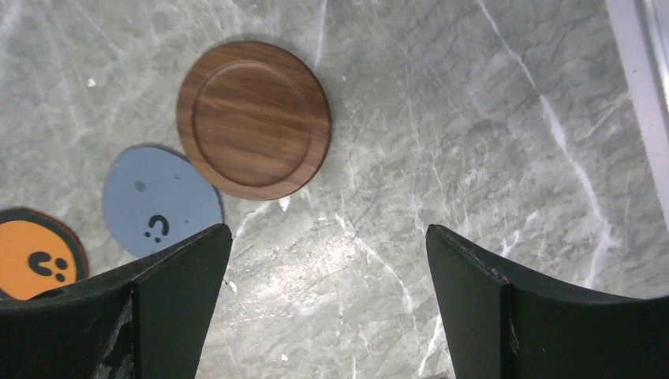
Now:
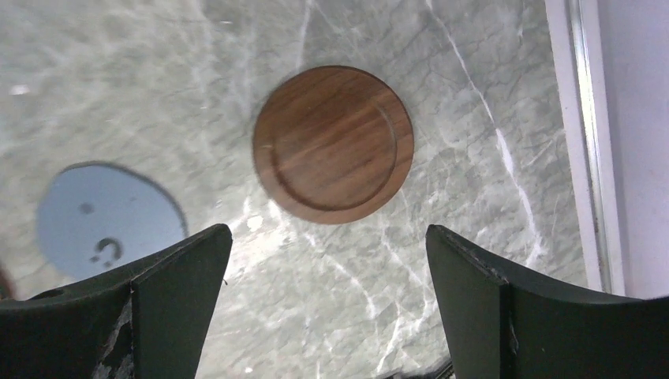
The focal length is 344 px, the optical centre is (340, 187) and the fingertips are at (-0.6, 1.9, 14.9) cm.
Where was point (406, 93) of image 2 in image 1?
[433, 62]
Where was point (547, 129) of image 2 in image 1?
[606, 93]
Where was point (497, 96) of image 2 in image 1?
[538, 59]
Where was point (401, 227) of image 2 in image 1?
[436, 209]
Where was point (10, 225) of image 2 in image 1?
[84, 202]
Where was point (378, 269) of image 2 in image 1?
[413, 256]
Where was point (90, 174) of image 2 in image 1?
[143, 155]
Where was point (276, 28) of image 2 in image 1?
[297, 6]
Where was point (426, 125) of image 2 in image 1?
[457, 95]
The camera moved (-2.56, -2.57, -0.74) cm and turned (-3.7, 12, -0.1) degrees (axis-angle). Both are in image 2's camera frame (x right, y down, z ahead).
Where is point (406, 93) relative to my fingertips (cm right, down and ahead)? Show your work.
Same point in image 1: (433, 62)
Lens distortion: small
Without the rotation = (433, 62) rotated by (3.7, -12, 0.1) degrees = (360, 41)
Disparity in y = 41 − 93 = -52 px
Pixels from centre = 41 − 187 = -146 px
Depth = (focal length × move down − pixels from centre × move ahead) / disparity = (344 × (-2.57) − (-146) × (-0.74)) / (-52) = (-884.08 − 108.04) / (-52) = -992.12 / (-52) = 19.1 cm
Right of the camera = (x − centre x) × depth / focal length = (406 − 340) × 19.1 / 344 = 3.7 cm
Down from the camera = (y − centre y) × depth / focal length = (93 − 187) × 19.1 / 344 = -5.2 cm
Offset = (right, down, depth) − fingertips = (3.7, -5.2, 19.1) − (-0.6, 1.9, 14.9) = (4.3, -7.1, 4.2) cm
If I closed now, would that point be between the fingertips? no
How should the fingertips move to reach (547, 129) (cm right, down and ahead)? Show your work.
Same point in image 1: (606, 93)
Lens distortion: small
Without the rotation = (606, 93) rotated by (3.7, -12, 0.1) degrees = (509, 82)
Disparity in y = 82 − 129 = -47 px
Pixels from centre = 82 − 187 = -105 px
Depth = (focal length × move down − pixels from centre × move ahead) / disparity = (344 × (-2.57) − (-105) × (-0.74)) / (-47) = (-884.08 − 77.7) / (-47) = -961.78 / (-47) = 20.5 cm
Right of the camera ≈ 12.5 cm
Down from the camera ≈ -3.5 cm
Offset = (right, down, depth) − fingertips = (12.5, -3.5, 20.5) − (-0.6, 1.9, 14.9) = (13.1, -5.4, 5.6) cm
If I closed now, would that point be between the fingertips? no
